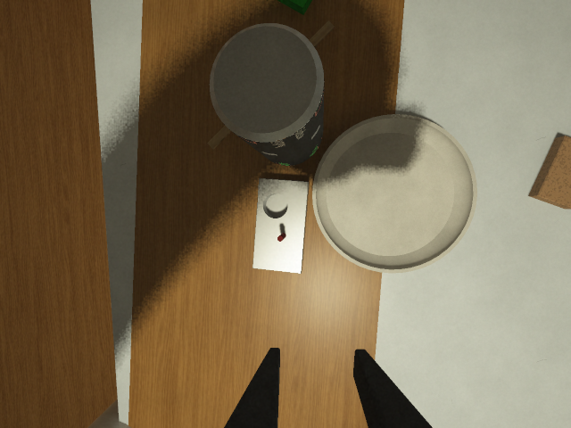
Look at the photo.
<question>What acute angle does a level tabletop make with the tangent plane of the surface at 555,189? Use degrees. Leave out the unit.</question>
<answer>0</answer>
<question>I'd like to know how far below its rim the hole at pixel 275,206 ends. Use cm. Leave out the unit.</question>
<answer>1.5</answer>
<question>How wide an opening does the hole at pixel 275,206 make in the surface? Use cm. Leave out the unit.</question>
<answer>2.3</answer>
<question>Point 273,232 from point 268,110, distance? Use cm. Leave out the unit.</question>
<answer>13.3</answer>
